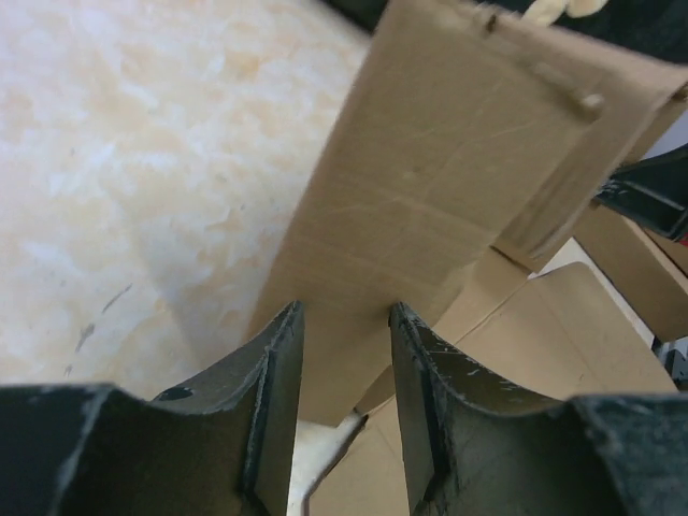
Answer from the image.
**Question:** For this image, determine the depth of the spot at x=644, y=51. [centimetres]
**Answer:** Approximately 50.7 centimetres.

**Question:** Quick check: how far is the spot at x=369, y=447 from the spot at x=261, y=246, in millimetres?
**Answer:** Approximately 132 millimetres.

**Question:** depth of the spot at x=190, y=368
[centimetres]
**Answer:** Approximately 19.8 centimetres.

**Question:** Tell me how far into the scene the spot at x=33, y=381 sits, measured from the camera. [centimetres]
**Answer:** Approximately 16.2 centimetres.

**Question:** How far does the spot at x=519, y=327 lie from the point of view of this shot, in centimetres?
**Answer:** Approximately 36.1 centimetres.

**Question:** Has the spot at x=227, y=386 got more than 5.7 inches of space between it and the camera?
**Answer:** No.

